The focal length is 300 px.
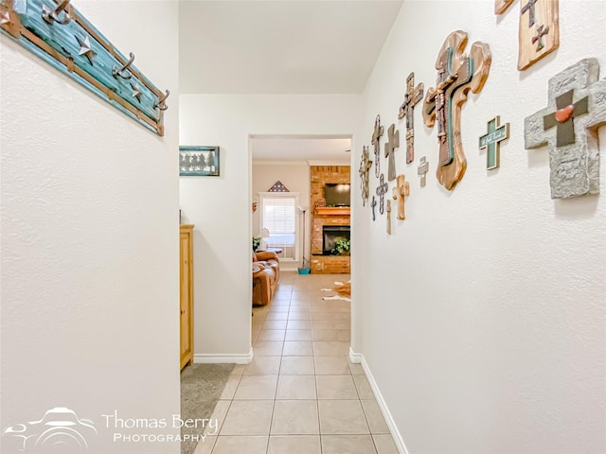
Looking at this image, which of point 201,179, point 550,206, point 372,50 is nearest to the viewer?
point 550,206

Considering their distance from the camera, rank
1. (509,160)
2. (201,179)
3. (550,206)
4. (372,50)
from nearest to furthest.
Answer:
1. (550,206)
2. (509,160)
3. (372,50)
4. (201,179)

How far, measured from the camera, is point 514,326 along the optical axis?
0.78 meters

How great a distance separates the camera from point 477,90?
0.92 meters

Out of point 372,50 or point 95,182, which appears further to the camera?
point 372,50

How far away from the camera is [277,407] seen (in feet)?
6.77

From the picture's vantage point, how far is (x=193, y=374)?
256cm

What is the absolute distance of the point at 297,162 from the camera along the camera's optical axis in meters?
7.41

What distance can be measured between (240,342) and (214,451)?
112 cm

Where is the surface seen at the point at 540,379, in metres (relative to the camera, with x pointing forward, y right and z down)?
(0.70, 0.55, 0.36)

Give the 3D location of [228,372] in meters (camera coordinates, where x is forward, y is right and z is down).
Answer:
(2.59, -0.64, 1.26)

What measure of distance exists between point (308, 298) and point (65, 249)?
4.54 m

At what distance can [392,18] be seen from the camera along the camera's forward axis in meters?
1.74

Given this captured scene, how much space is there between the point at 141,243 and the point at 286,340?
2.50 m

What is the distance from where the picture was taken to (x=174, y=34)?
4.43 ft

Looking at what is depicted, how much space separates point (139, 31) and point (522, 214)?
134 cm

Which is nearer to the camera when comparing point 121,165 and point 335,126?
point 121,165

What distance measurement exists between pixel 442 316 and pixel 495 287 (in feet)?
1.19

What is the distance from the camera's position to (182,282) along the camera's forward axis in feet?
8.29

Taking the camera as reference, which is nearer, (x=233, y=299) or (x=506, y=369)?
(x=506, y=369)

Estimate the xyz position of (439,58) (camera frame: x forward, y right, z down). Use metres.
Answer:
(1.15, 0.53, -0.65)

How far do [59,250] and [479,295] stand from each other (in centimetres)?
114

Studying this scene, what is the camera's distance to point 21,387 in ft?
1.97
